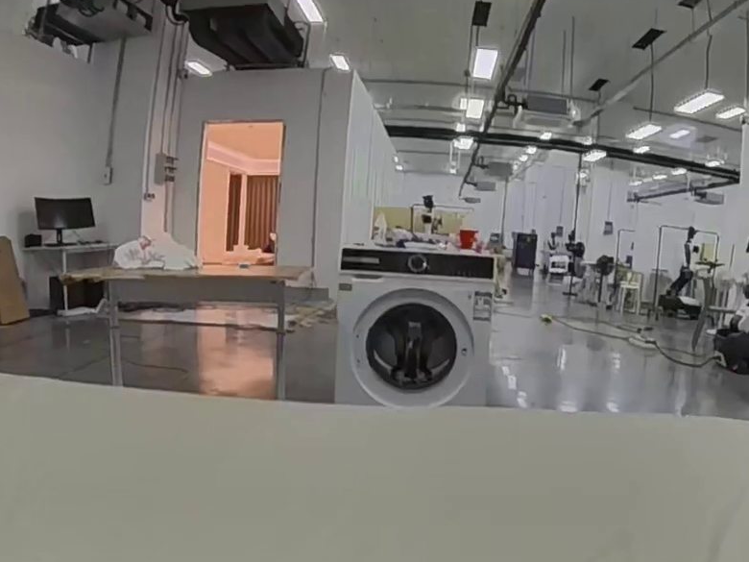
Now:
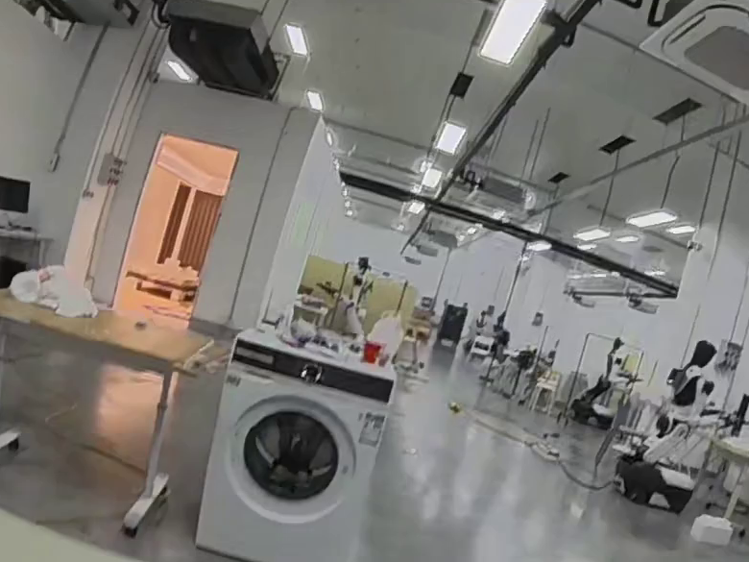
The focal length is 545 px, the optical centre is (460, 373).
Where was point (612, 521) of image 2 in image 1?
[718, 392]
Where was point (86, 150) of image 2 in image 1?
[137, 156]
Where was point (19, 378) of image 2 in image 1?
[130, 354]
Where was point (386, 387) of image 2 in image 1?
[488, 268]
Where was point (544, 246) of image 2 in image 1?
[599, 155]
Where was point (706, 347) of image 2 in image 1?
out of view
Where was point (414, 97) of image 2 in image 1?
[438, 36]
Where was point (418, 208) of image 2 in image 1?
[467, 144]
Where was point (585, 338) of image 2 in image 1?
[658, 232]
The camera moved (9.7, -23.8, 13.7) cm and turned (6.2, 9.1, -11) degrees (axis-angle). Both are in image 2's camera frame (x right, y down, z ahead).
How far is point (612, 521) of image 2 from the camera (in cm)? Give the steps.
In image 1: (718, 392)
Lens distortion: too large to triangulate
Estimated depth ≈ 390.8 cm
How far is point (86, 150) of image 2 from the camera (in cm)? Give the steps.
In image 1: (137, 156)
Lens distortion: too large to triangulate
Estimated depth ≈ 499.6 cm
